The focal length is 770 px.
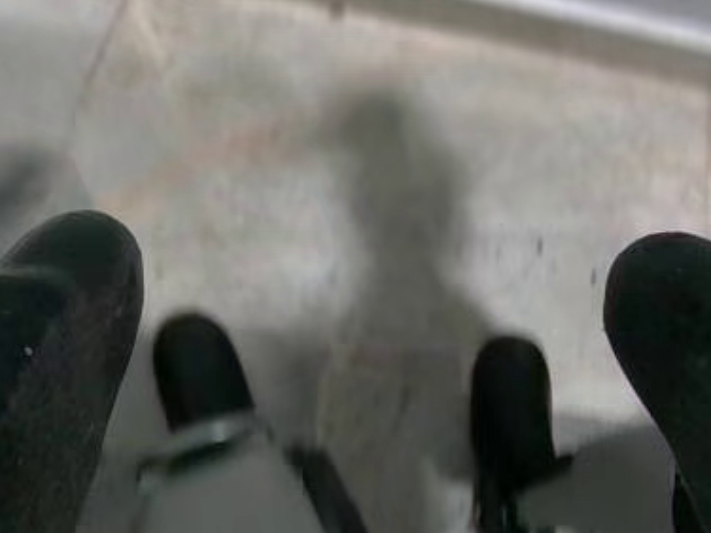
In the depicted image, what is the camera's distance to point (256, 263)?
0.650 m

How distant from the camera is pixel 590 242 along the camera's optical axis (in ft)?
2.349

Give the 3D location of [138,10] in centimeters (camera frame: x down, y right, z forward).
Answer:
(-21.7, -18.4, 62.9)

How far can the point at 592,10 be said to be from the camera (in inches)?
25.02

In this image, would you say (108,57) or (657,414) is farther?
(108,57)

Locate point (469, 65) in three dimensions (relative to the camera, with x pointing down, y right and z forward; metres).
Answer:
(-0.183, 0.105, 0.690)

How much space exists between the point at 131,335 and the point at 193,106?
0.571 meters

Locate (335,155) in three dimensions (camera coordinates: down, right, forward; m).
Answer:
(-0.096, -0.017, 0.665)

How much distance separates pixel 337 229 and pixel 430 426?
18.7cm

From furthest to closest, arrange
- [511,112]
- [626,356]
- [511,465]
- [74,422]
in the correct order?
[511,112]
[511,465]
[626,356]
[74,422]

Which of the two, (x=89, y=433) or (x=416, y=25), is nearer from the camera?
(x=89, y=433)

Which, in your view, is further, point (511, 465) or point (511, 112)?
point (511, 112)

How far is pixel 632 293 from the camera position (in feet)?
0.324

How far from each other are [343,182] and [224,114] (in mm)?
118

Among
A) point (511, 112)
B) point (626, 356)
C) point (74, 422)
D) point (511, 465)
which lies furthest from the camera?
point (511, 112)

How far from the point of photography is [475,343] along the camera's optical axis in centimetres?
68.9

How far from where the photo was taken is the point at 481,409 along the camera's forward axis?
2.151 feet

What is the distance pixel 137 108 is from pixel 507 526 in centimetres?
44.7

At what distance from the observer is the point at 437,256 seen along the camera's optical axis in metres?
0.683

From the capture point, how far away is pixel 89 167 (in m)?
0.623

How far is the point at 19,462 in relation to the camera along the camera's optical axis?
0.065 metres

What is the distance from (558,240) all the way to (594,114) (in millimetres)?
126

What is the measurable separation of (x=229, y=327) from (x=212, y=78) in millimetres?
213
